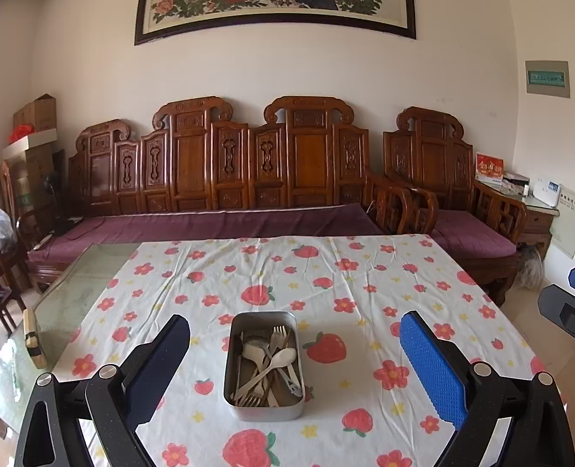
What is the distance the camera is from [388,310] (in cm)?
55.7

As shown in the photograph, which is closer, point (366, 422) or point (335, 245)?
point (366, 422)

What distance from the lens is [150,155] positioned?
1429 mm

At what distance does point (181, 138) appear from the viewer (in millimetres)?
1412

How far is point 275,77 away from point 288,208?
792 millimetres

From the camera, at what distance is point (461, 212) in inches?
56.54

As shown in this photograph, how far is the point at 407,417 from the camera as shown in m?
0.31

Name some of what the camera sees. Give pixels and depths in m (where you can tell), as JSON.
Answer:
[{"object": "metal tin", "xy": [265, 410], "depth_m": 0.305}, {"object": "side table", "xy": [538, 211]}, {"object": "carved wooden sofa", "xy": [252, 191], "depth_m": 1.484}, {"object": "strawberry-print tablecloth", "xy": [364, 293], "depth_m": 0.622}, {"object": "small wooden block", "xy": [33, 338]}]

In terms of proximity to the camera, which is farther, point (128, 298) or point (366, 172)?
point (366, 172)

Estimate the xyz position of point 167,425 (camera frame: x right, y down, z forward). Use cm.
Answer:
(-19.6, 30.5, 30.4)

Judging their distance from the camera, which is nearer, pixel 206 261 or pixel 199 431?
pixel 199 431

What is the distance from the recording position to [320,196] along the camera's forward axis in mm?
1499

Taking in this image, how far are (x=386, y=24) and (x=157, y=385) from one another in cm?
186.7

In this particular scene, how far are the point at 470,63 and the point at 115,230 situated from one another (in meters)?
2.57

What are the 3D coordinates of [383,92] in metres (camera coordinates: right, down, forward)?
(0.584, -0.876, 1.372)

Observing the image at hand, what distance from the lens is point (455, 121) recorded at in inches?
54.18

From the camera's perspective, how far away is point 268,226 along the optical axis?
1.25 meters

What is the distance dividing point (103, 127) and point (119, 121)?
139 millimetres
